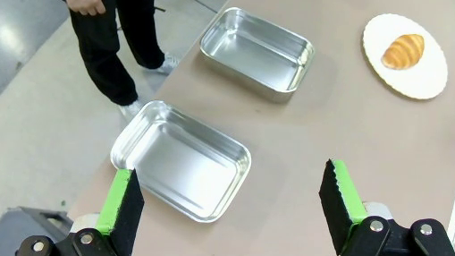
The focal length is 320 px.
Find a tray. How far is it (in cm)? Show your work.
Location: (192, 166)
Opposite edges: (158, 197), (201, 124)
Size in pixels = sqrt((201 - 158)**2 + (197 - 124)**2) = 85 px
True size ~ 13.0 cm
Depth = focal length * true size / size in pixels = 320 * 13.0 / 85 = 48.9 cm
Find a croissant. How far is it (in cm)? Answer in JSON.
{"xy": [405, 51], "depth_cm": 58.2}
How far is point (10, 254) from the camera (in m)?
0.775
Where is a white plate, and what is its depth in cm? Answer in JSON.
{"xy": [423, 81], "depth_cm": 57.9}
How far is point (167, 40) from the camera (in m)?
1.743
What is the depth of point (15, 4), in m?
1.905
